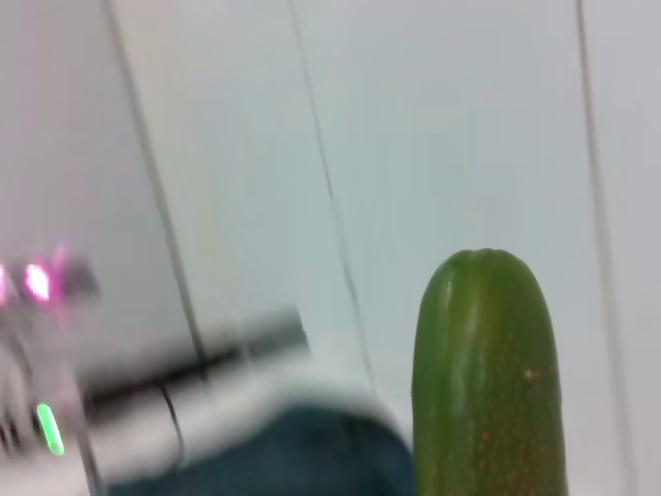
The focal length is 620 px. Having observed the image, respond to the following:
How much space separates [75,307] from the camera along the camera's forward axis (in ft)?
4.94

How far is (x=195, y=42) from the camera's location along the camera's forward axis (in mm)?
985

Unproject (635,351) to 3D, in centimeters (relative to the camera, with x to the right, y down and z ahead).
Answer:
(24.8, 8.4, 52.5)

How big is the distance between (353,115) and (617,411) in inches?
16.13

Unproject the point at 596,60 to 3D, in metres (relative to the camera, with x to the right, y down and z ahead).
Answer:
(0.191, -0.140, 0.466)

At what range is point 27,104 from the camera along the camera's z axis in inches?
53.98

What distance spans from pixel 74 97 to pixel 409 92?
3.397ft

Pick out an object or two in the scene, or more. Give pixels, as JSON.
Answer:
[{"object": "cucumber", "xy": [485, 381]}]

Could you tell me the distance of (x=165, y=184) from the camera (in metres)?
1.43

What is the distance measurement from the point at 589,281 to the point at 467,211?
0.14 meters

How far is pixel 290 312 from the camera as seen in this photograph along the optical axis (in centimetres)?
104.8

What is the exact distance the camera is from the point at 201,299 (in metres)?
1.50

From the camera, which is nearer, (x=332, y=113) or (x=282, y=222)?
(x=332, y=113)

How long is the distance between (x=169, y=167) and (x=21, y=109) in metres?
0.35

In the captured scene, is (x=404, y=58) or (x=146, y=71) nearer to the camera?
(x=404, y=58)

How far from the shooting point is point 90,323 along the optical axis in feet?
5.01

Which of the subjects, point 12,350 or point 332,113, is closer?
point 332,113

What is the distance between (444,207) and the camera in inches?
25.56
